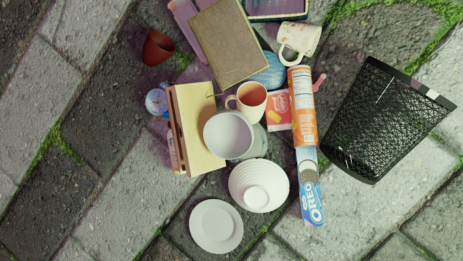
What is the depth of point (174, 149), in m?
0.973
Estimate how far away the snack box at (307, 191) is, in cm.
91.8
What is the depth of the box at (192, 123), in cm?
92.8
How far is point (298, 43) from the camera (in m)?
0.835
